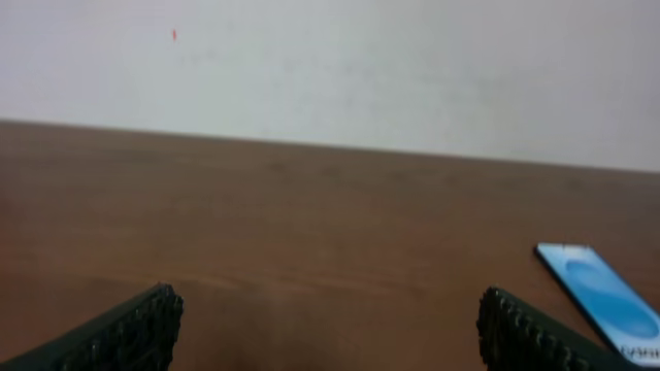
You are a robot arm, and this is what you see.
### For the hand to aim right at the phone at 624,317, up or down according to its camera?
Down

